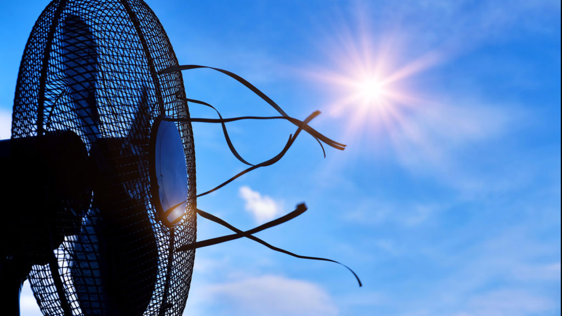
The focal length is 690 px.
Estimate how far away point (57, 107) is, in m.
0.73
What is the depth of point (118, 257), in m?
0.74
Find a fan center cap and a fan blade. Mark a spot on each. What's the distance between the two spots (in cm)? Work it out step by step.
Fan center cap: pixel (167, 171), depth ≈ 79.8 cm
Fan blade: pixel (81, 72), depth ≈ 73.8 cm
Offset across the image ≈ 13.4 cm
Depth offset = 79.8 - 73.8 = 6.0 cm
Straight-line distance = sqrt(offset across the image^2 + depth offset^2) = sqrt(13.4^2 + 6.0^2) = 14.7 cm
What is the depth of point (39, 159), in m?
0.74
